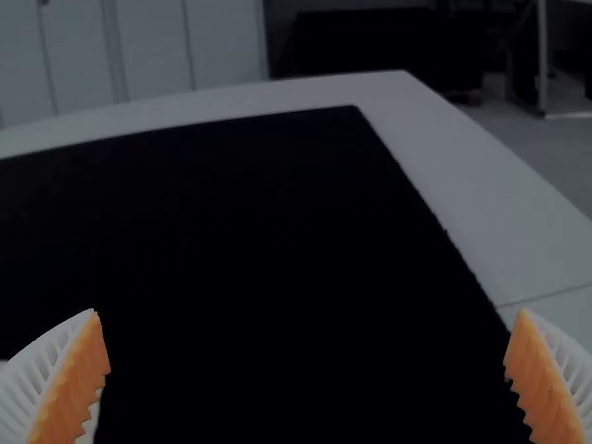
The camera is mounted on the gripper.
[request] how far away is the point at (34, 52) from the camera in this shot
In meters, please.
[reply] 3.260
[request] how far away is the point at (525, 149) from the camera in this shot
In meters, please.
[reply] 2.781
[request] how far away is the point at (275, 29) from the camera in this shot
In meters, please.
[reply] 3.898
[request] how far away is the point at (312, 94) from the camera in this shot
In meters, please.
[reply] 1.044
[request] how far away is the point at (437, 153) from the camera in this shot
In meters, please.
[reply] 0.748
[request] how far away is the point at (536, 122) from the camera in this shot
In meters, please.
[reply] 3.170
